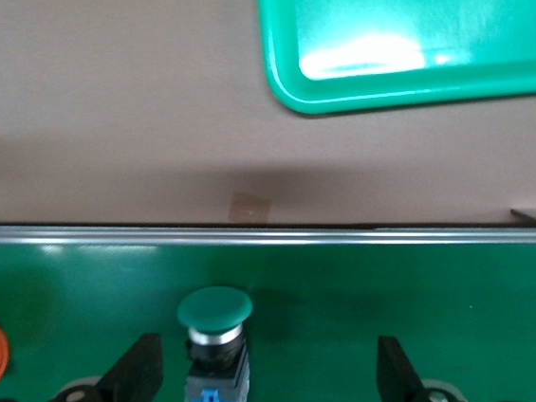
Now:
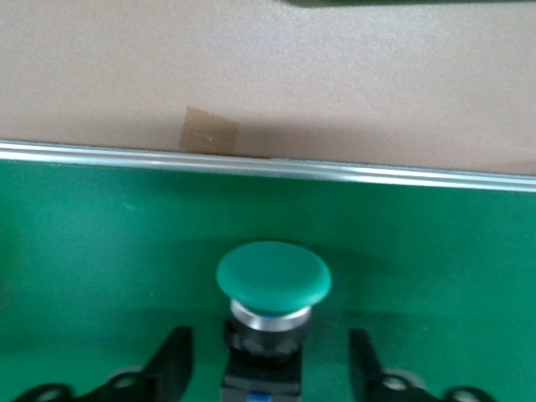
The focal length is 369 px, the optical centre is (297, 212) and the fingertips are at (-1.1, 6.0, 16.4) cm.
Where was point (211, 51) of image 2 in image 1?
[249, 152]
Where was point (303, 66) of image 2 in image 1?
[314, 158]
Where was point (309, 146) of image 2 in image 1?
[324, 212]
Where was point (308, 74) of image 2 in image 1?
[319, 163]
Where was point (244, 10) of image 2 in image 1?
[270, 123]
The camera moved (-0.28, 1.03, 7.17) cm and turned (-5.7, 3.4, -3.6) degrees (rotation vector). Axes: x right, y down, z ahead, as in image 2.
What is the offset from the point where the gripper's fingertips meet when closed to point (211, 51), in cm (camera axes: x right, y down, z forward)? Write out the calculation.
Same point in image 1: (249, 152)
Lens distortion: small
Without the rotation = (249, 152) rotated by (5.7, -3.4, 3.6) degrees = (230, 109)
Parallax in y = 109 - 51 = 58 px
Pixels from centre = 109 - 212 = -103 px
Depth = (focal length * move down - pixels from centre * move ahead) / parallax = (369 * 1.03 - (-103) * 7.17) / 58 = (380.07 - (-738.51)) / 58 = 1118.58 / 58 = 19.3 cm
Right of the camera = (x - centre x) * depth / focal length = (211 - 297) * 19.3 / 369 = -4.5 cm
Down from the camera = (y - centre y) * depth / focal length = (51 - 212) * 19.3 / 369 = -8.4 cm
Offset = (right, down, depth) - fingertips = (-4.5, -8.4, 19.3) - (-1.1, 6.0, 16.4) = (-3.4, -14.4, 2.9) cm
Between the fingers? no
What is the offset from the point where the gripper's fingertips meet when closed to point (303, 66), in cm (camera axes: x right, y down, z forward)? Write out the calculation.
Same point in image 1: (314, 158)
Lens distortion: small
Without the rotation = (314, 158) rotated by (5.7, -3.4, 3.6) degrees = (297, 120)
Parallax in y = 120 - 66 = 54 px
Pixels from centre = 120 - 212 = -92 px
Depth = (focal length * move down - pixels from centre * move ahead) / parallax = (369 * 1.03 - (-92) * 7.17) / 54 = (380.07 - (-659.64)) / 54 = 1039.71 / 54 = 19.3 cm
Right of the camera = (x - centre x) * depth / focal length = (303 - 297) * 19.3 / 369 = 0.3 cm
Down from the camera = (y - centre y) * depth / focal length = (66 - 212) * 19.3 / 369 = -7.6 cm
Offset = (right, down, depth) - fingertips = (0.3, -7.6, 19.3) - (-1.1, 6.0, 16.4) = (1.4, -13.6, 2.9) cm
Between the fingers? no
